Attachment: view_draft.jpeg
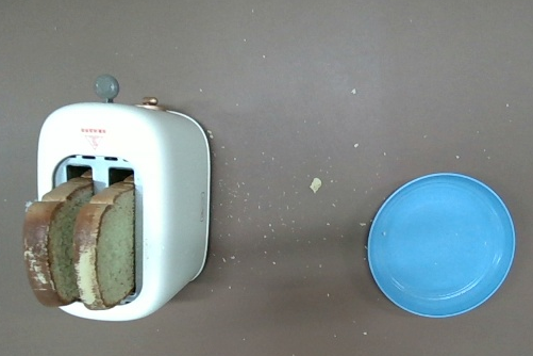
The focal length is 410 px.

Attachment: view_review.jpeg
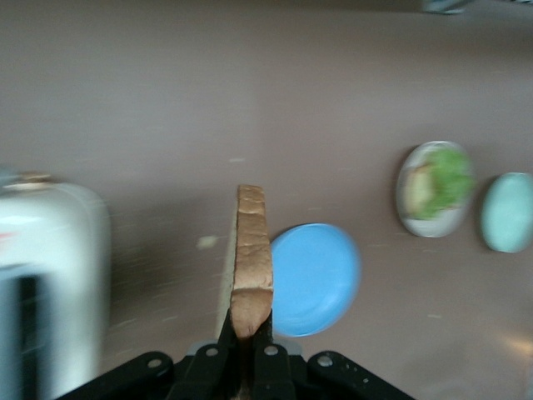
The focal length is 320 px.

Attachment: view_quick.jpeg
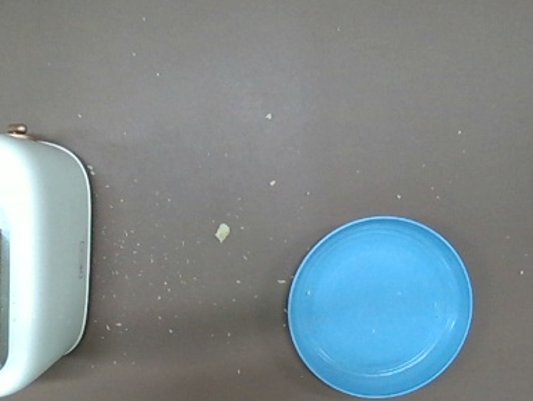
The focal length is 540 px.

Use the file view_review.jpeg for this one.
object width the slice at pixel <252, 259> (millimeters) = 18
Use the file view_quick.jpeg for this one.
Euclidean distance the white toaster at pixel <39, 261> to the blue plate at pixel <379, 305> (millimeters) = 358
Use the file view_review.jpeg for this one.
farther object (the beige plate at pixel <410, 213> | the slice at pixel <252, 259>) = beige plate
